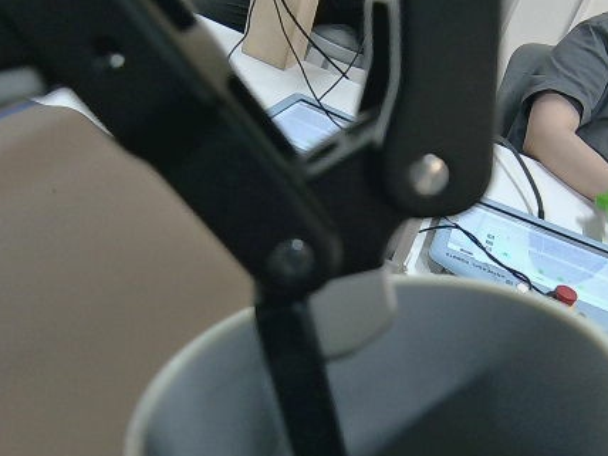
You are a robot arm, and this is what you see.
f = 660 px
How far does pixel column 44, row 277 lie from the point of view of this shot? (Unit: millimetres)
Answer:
522 millimetres
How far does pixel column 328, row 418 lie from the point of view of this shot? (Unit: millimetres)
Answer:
119 millimetres
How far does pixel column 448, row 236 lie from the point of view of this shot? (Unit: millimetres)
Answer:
863 millimetres
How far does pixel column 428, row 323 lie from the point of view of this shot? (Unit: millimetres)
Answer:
140 millimetres
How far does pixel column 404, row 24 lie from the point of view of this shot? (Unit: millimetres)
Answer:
93 millimetres
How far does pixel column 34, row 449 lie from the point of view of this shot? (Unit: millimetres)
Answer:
401 millimetres
